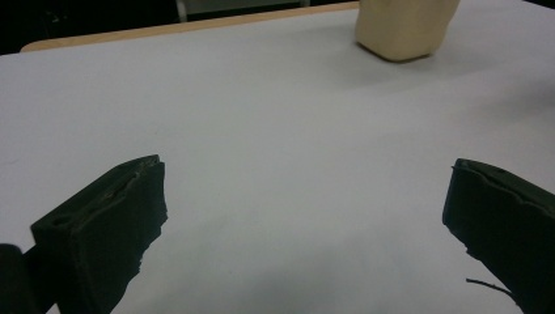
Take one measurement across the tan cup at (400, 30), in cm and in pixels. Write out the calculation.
Physical size ~ 9.6 cm
Edges: (356, 30), (445, 30)
Size in the image = 445 - 356 = 89 px
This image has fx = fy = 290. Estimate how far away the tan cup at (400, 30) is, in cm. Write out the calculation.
Distance from the camera = focal length * physical size / size in the image = 290 * 9.6 / 89 = 31.3 cm
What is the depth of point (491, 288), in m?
0.142
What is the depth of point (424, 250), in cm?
15.6
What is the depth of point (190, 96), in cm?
26.5
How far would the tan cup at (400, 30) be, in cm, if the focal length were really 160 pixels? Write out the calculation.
Distance from the camera = focal length * physical size / size in the image = 160 * 9.6 / 89 = 17.3 cm
